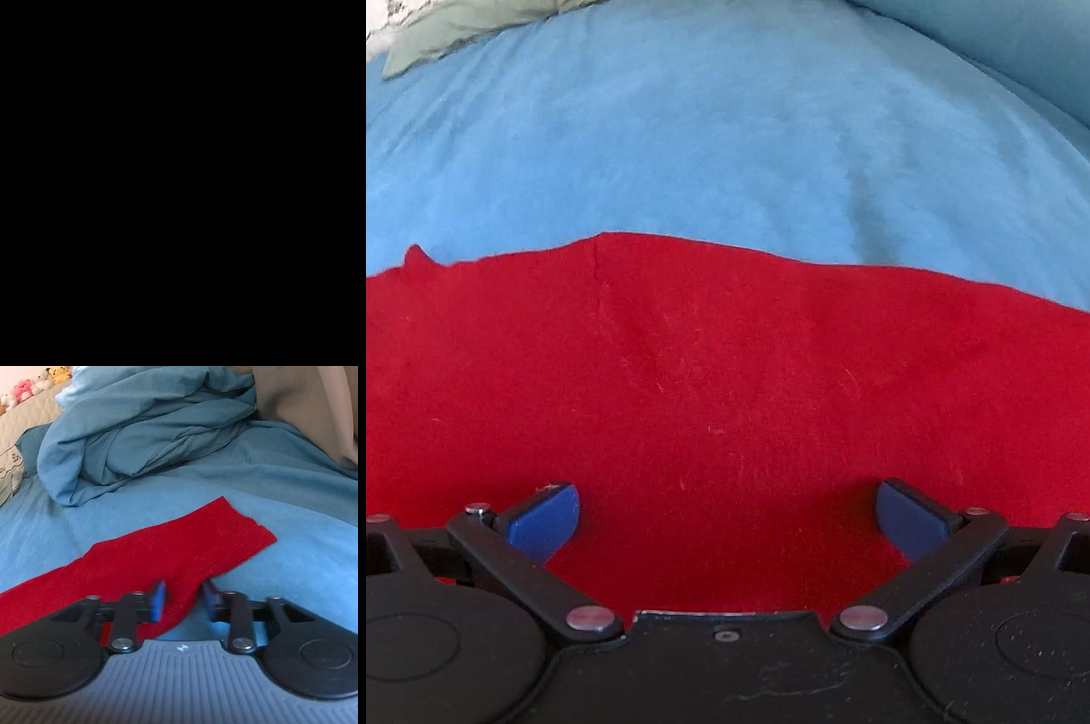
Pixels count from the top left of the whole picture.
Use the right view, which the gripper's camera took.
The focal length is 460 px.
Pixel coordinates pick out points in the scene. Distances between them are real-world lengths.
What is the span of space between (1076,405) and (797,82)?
0.970 feet

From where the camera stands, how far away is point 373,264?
0.737 ft

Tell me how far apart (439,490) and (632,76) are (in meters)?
0.37

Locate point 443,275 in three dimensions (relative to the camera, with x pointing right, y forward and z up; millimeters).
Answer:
(-143, 198, 45)

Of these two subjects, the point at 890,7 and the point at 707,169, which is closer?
the point at 707,169

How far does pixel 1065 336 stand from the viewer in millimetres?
149

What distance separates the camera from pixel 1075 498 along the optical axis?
11.6 centimetres

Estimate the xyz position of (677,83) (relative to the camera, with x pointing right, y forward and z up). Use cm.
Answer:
(-4.0, 32.1, 22.5)

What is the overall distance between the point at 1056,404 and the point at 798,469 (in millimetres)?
98

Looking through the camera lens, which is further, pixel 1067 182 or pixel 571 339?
pixel 1067 182

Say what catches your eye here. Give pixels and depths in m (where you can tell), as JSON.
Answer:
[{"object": "red knit sweater", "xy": [720, 383], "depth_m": 0.150}, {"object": "blue bed sheet", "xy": [706, 134], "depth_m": 0.261}, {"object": "green pillow", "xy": [515, 5]}]

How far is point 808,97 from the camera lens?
284mm

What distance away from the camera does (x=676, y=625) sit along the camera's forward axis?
0.06 meters

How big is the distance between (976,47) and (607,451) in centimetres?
45.6

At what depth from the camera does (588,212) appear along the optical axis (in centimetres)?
22.2

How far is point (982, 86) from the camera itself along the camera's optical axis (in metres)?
0.28

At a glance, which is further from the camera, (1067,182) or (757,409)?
(1067,182)

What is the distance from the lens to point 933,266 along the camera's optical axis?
18.3cm
